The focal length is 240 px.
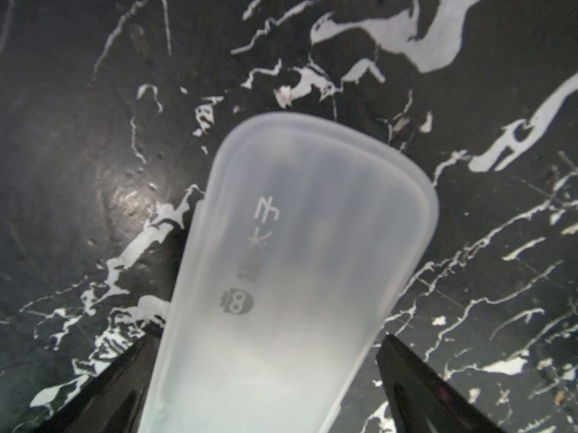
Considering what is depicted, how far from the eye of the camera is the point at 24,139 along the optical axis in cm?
6.7

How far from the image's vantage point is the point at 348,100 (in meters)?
0.080

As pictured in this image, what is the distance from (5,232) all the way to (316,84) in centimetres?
11.4

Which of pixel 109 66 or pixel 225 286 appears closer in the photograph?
pixel 109 66

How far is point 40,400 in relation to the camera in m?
0.099

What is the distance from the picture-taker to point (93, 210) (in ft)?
0.253

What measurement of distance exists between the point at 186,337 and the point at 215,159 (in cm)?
6.9

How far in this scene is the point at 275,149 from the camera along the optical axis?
0.080 m

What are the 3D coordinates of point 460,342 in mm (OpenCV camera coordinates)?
(82, 57, 125)

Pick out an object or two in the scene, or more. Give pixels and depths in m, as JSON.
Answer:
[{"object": "frosted pencil case", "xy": [305, 209], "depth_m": 0.087}]

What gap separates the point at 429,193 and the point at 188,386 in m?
0.125

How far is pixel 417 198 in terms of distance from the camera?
9.5 centimetres

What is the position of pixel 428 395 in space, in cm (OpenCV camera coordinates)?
(3.9, 4.7, 7.2)

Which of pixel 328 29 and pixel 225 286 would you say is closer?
pixel 328 29

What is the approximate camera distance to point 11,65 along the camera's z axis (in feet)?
0.200

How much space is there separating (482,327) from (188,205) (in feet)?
0.468

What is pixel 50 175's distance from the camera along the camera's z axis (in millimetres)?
71
